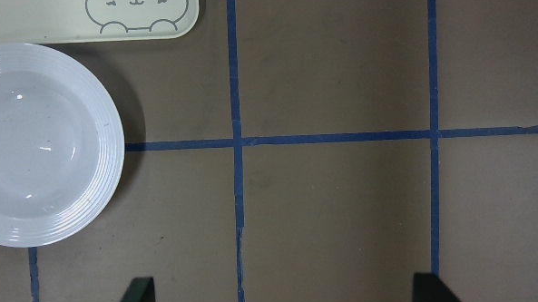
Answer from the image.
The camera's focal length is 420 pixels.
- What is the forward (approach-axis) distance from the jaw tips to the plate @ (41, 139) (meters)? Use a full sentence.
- Along the gripper's pointing direction, the plate @ (41, 139) lies ahead of the fingertips by 0.327m.
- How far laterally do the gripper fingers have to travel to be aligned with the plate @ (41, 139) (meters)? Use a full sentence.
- Taken left-right from the claw, the plate @ (41, 139) is located 0.252m left.
